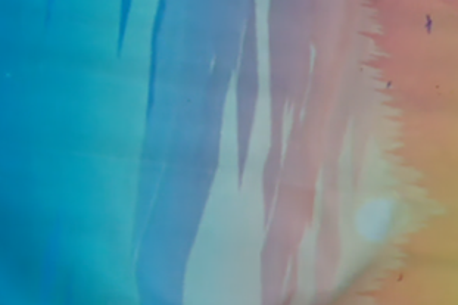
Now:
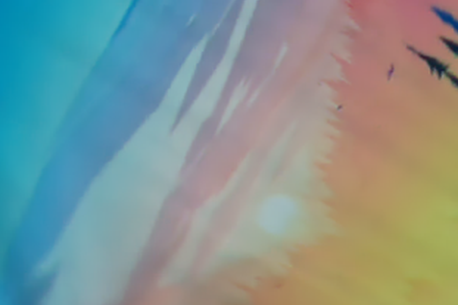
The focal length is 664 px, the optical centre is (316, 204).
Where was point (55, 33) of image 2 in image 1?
[93, 136]
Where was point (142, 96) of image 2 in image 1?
[197, 160]
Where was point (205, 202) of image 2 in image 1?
[299, 235]
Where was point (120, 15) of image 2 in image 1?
[144, 93]
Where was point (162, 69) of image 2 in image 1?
[205, 126]
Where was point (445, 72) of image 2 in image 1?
out of view
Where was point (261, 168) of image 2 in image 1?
[339, 179]
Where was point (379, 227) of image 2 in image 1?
out of view
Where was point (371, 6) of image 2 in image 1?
out of view
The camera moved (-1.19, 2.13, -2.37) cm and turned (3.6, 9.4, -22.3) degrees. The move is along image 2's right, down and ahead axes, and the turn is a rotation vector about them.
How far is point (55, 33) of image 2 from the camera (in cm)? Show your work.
Match in image 1: (93, 136)
Lens distortion: small
Corrected for the turn = (93, 136) rotated by (-3.6, -9.4, 22.3) degrees = (7, 68)
Disparity in x = 7 - 55 = -48 px
Pixels from centre = 7 - 316 = -309 px
Depth = (focal length * move right - pixels from centre * move ahead) / disparity = (664 * (-1.19) - (-309) * (-2.37)) / (-48) = (-790.16 - 732.33) / (-48) = -1522.49 / (-48) = 31.7 cm
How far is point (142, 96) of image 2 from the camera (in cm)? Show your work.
Match in image 1: (197, 160)
Lens distortion: small
Corrected for the turn = (197, 160) rotated by (-3.6, -9.4, 22.3) degrees = (103, 135)
Disparity in x = 103 - 142 = -39 px
Pixels from centre = 103 - 316 = -213 px
Depth = (focal length * move right - pixels from centre * move ahead) / disparity = (664 * (-1.19) - (-213) * (-2.37)) / (-39) = (-790.16 - 504.81) / (-39) = -1294.97 / (-39) = 33.2 cm
